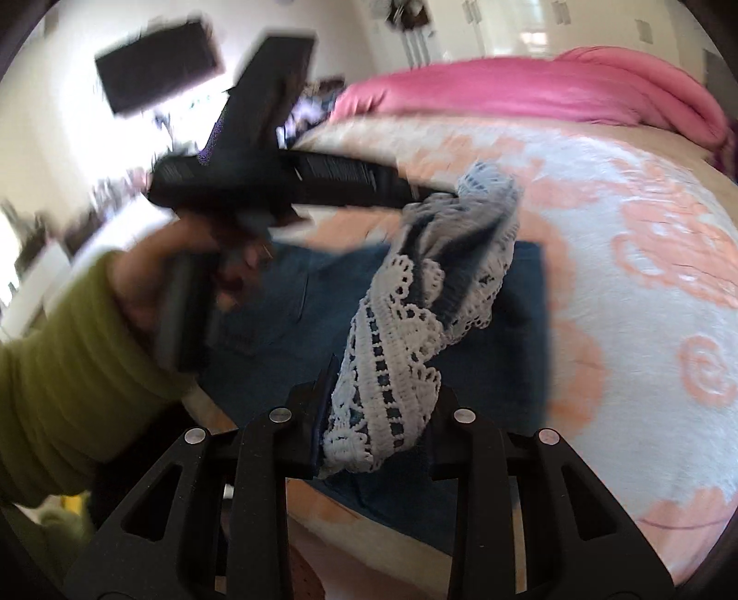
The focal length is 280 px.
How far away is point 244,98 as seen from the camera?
0.339 feet

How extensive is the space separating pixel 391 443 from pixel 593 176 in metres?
0.439

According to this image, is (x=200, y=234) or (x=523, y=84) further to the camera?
(x=523, y=84)

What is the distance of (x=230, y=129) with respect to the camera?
105 millimetres

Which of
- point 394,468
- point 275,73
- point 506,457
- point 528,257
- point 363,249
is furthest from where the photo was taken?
point 363,249

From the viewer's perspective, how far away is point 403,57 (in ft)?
7.992

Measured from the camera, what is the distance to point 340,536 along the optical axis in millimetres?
118

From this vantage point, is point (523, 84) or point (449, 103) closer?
point (523, 84)

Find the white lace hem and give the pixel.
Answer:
[392,369]

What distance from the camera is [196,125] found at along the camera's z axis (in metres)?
1.196

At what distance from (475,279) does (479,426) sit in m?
0.052

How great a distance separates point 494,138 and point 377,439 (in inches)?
22.64

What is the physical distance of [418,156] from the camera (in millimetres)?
459

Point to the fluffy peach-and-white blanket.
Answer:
(645, 259)

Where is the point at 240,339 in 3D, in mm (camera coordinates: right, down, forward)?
(-113, 38, 230)

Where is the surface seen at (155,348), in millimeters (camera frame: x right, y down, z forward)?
(-128, 32, 133)

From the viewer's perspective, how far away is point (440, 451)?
0.218 feet

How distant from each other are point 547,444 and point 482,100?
85.5 cm

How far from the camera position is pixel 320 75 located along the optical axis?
205.3cm
